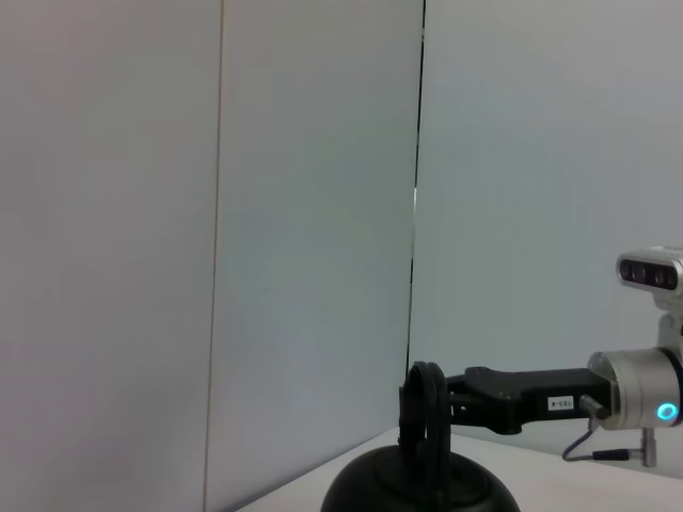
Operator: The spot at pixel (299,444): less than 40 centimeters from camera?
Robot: no
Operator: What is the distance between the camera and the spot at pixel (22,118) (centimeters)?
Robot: 43.6 centimeters
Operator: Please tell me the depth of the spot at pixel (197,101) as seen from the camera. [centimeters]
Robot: 57.1 centimeters
